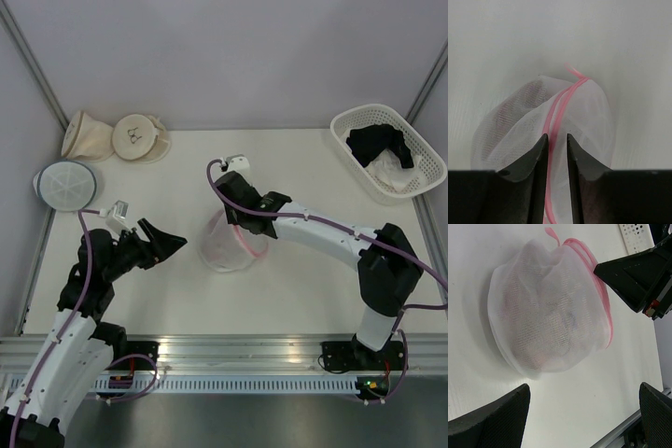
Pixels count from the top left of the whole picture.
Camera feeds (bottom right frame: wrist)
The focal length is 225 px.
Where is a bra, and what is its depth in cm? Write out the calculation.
Location: (556, 327)
Endpoints: (525, 244), (570, 368)
Apparent size = √((570 - 525)² + (368 - 244)²) = 132 px
Real size ≈ 17.0 cm
Depth = focal length × real size / apparent size = 225 × 17.0 / 132 = 29.0 cm
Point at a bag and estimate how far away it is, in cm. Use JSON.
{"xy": [549, 315], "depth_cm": 26.2}
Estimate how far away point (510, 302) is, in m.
0.266
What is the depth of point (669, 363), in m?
0.853
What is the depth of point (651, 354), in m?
0.751
